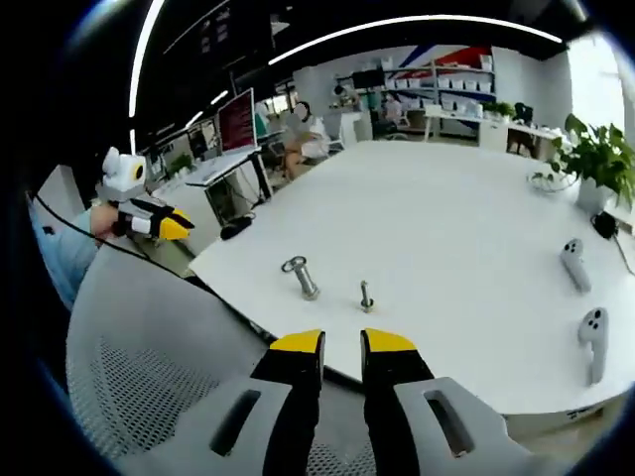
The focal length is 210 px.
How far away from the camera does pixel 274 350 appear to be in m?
0.084

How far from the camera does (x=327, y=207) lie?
0.600m

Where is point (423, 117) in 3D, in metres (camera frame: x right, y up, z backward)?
(2.252, 2.995, -4.203)

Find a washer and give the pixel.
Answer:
(291, 265)

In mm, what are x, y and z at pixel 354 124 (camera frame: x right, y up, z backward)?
(438, 2193, -3590)

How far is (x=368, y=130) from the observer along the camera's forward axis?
376.4cm

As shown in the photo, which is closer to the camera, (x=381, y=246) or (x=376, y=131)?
(x=381, y=246)

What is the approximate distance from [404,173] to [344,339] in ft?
2.055

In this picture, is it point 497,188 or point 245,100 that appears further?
point 245,100

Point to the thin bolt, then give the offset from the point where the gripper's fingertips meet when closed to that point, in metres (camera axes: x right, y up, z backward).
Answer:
(365, 297), offset (0.038, -0.032, -0.170)

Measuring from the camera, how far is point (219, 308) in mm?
353

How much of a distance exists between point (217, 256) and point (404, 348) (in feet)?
1.866

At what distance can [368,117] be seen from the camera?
3.644 metres

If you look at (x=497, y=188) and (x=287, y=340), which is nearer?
(x=287, y=340)

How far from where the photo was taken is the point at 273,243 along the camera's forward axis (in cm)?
51.5

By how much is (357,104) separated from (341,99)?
604mm

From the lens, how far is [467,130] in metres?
3.787

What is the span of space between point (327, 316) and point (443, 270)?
0.213 meters

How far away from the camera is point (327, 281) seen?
1.229ft
